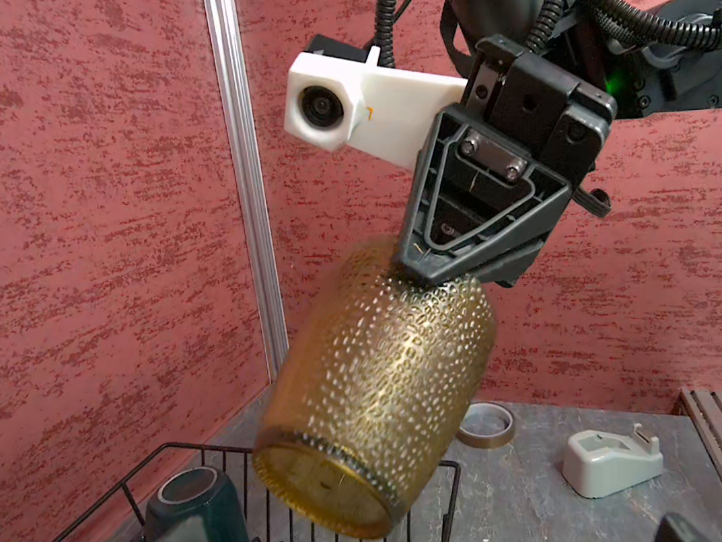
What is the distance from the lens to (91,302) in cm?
59.2

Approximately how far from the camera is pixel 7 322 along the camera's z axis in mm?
510

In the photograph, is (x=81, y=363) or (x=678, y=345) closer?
(x=81, y=363)

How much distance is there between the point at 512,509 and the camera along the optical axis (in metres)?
0.507

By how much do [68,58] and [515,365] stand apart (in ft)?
2.392

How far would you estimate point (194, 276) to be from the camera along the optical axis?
2.456ft

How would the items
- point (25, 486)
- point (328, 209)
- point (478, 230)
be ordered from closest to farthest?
1. point (478, 230)
2. point (25, 486)
3. point (328, 209)

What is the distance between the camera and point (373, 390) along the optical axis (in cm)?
13.6

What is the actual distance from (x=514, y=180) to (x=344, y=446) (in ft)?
0.391

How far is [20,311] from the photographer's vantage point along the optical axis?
521mm

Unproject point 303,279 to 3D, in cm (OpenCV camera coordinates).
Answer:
(-10.0, 1.6, 88.2)

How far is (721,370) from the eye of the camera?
2.082ft

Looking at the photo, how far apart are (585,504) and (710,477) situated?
0.546 ft

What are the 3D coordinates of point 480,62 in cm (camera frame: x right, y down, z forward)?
(5.4, -8.6, 19.7)

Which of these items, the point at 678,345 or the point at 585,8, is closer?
the point at 585,8

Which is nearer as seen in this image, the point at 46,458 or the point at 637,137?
the point at 46,458

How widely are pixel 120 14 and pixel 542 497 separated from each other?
0.769 meters

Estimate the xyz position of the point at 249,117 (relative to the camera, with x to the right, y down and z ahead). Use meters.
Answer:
(-0.184, -0.247, 0.828)

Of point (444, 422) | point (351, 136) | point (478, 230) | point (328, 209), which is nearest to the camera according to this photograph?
point (444, 422)

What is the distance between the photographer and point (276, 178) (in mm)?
848

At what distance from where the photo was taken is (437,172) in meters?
0.180

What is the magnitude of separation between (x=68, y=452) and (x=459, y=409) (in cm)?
56.9

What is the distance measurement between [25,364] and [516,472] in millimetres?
568
